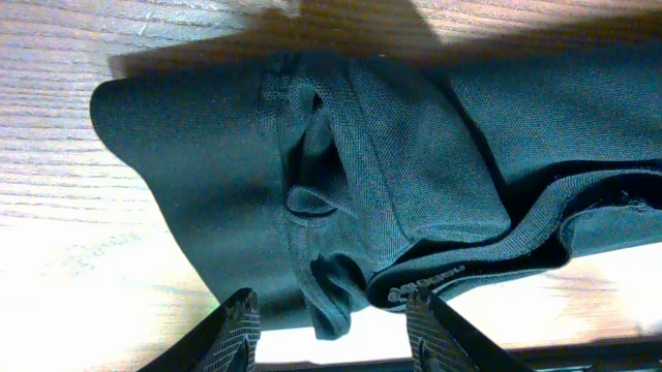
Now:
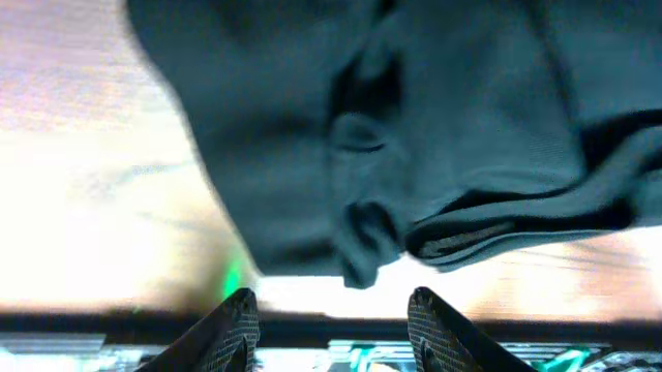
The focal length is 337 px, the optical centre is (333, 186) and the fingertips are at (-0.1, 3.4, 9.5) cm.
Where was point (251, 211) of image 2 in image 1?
[224, 273]
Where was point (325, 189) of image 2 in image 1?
[288, 249]
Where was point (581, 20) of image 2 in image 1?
[488, 96]
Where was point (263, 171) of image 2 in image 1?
[230, 235]
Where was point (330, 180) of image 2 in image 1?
[292, 241]
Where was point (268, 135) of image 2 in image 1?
[232, 205]
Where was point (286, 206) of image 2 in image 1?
[254, 264]
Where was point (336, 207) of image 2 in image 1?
[302, 263]
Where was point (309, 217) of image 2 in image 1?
[277, 274]
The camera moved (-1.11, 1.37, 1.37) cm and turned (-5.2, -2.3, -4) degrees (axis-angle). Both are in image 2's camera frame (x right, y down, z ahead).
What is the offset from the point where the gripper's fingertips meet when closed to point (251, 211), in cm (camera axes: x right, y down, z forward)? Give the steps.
Match in image 1: (224, 273)
Lens distortion: small
With the camera's turn undone = (224, 273) rotated by (5.2, 2.3, 4) degrees = (236, 233)
Parallax in y = 233 - 211 = 22 px
Pixels from centre = 233 - 186 = 47 px
Depth = (focal length · move down - pixels from centre · move ahead) / parallax = (337 · 1.37 - 47 · 1.37) / 22 = (461.69 - 64.39) / 22 = 397.3 / 22 = 18.1 cm
Right of the camera = (x - centre x) · depth / focal length = (251 - 333) · 18.1 / 337 = -4.4 cm
Down from the camera = (y - centre y) · depth / focal length = (211 - 186) · 18.1 / 337 = 1.3 cm
From the fingertips = (right, down, depth) - fingertips = (-4.4, 1.3, 18.1) - (-0.1, 3.4, 9.5) = (-4.3, -2.1, 8.6) cm
If I closed now, would that point be between the fingertips? no
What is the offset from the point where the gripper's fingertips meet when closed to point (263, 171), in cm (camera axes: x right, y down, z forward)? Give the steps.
Match in image 1: (230, 235)
Lens distortion: small
With the camera's turn undone = (230, 235) rotated by (5.2, 2.3, 4) degrees = (243, 197)
Parallax in y = 197 - 171 = 26 px
Pixels from centre = 197 - 186 = 11 px
Depth = (focal length · move down - pixels from centre · move ahead) / parallax = (337 · 1.37 - 11 · 1.37) / 26 = (461.69 - 15.07) / 26 = 446.62 / 26 = 17.2 cm
Right of the camera = (x - centre x) · depth / focal length = (263 - 333) · 17.2 / 337 = -3.6 cm
Down from the camera = (y - centre y) · depth / focal length = (171 - 186) · 17.2 / 337 = -0.8 cm
From the fingertips = (right, down, depth) - fingertips = (-3.6, -0.8, 17.2) - (-0.1, 3.4, 9.5) = (-3.5, -4.2, 7.7) cm
If I closed now, would that point be between the fingertips? no
